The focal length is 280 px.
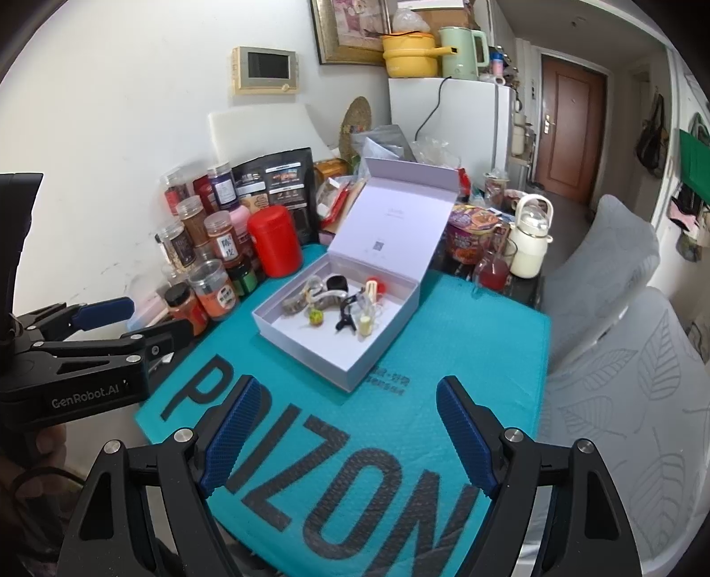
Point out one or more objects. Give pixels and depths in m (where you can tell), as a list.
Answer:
- teal mat [483, 347]: 0.429 m
- pale lilac box [291, 337]

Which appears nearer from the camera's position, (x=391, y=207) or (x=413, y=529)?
(x=413, y=529)

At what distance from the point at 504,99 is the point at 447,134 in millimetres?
296

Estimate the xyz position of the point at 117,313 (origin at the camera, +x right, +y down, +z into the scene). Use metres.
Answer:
(-0.188, 0.017, 0.156)

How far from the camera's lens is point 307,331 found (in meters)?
0.502

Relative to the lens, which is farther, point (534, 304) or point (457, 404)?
point (534, 304)

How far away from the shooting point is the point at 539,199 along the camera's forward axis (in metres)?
0.471

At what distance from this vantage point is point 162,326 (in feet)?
0.416

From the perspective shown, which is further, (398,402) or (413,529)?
(398,402)

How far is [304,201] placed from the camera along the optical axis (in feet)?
2.102

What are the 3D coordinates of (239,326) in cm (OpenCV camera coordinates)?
(-24.0, 7.6, 53.0)

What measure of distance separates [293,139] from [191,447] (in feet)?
2.776

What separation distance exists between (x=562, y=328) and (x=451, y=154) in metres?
0.621

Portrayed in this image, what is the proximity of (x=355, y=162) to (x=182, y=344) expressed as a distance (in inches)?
31.68

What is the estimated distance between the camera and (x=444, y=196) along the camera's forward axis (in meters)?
0.533

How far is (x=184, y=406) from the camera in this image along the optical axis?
38.3 centimetres

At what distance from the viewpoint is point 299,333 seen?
497 millimetres

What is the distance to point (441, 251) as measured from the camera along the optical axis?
2.228 feet
